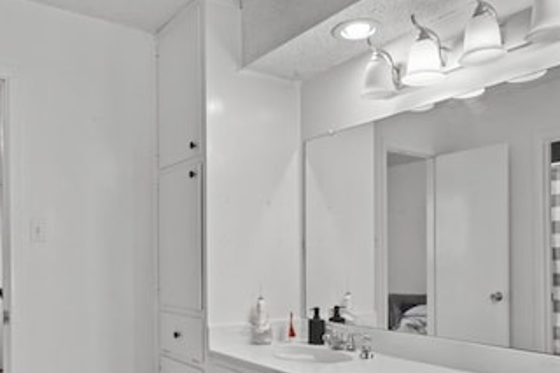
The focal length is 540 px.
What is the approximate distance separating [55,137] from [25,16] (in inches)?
22.9

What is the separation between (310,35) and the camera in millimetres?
2347

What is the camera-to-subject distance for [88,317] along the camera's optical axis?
2.64 metres

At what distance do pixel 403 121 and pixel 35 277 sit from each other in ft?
6.09

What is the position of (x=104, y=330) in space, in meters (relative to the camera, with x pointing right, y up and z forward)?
(-0.91, -0.74, 2.68)

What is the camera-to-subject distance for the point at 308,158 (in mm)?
2801

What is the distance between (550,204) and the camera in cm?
176

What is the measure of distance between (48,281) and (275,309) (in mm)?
1131

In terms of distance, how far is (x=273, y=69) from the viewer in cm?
270

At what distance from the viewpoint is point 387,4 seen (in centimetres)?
207

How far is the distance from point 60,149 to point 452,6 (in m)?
1.88

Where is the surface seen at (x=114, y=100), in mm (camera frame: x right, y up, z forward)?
(-868, 435, 2875)

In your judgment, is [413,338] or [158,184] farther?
[158,184]

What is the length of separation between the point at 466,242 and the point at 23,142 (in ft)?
6.73

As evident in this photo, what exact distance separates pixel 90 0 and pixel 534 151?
2.11 metres

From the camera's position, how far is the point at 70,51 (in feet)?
9.16

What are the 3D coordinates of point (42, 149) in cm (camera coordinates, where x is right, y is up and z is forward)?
(-116, 17, 264)

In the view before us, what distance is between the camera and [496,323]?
1857 millimetres

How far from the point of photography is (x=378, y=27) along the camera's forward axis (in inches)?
88.8

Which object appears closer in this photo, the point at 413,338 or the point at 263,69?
the point at 413,338
